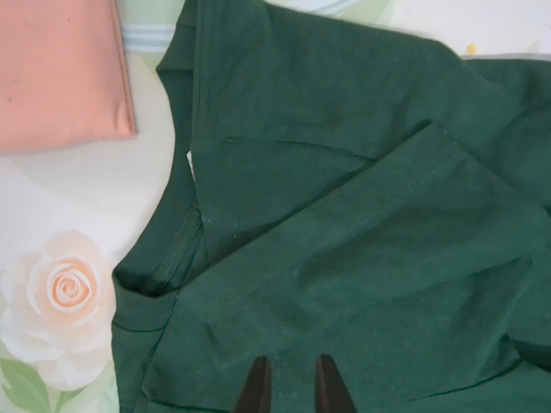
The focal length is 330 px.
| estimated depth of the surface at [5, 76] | 0.211 metres |
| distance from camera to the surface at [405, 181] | 0.195 metres |
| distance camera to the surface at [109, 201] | 0.234 metres |
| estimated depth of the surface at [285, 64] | 0.211 metres |
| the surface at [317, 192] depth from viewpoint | 0.212 metres |
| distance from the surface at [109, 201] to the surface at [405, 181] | 0.197 metres |
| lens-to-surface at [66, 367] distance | 0.236 metres |
